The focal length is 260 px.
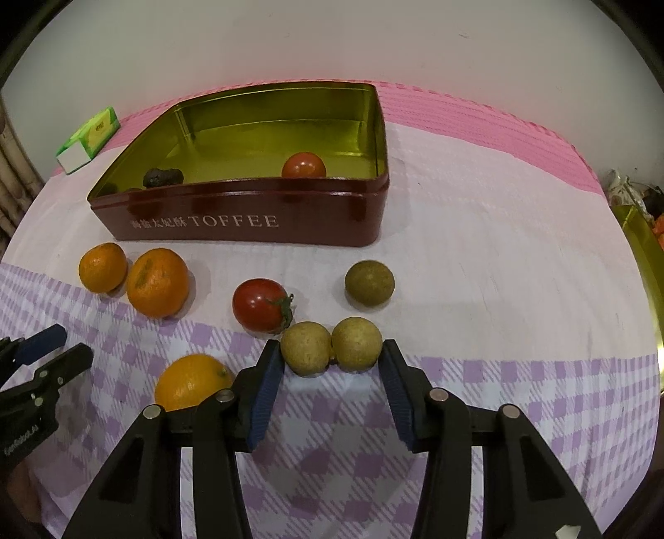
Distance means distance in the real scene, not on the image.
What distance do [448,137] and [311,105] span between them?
0.505 feet

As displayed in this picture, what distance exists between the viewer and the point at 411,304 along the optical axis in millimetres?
138

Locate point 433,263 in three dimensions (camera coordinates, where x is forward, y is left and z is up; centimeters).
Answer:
(15.1, -6.5, 1.1)

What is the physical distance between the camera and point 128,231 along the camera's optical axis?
0.156 meters

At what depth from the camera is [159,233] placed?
157 mm

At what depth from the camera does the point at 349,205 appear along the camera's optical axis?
127 millimetres

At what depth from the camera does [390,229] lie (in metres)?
0.164

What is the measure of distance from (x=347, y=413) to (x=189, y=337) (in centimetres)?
9.6

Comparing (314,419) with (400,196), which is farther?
(400,196)

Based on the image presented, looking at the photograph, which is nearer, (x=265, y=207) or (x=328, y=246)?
(x=265, y=207)

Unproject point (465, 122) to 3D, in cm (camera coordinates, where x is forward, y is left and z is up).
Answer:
(25.9, -18.1, 21.1)

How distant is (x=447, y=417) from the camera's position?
6.3 cm

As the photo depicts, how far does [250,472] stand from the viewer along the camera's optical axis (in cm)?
9.4

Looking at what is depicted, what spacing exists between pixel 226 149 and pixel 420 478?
0.995ft

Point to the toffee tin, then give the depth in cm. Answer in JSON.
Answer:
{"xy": [249, 224], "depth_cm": 14.5}

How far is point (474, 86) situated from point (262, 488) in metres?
0.524

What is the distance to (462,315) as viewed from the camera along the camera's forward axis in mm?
133

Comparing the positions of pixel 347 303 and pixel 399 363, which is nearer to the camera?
pixel 399 363
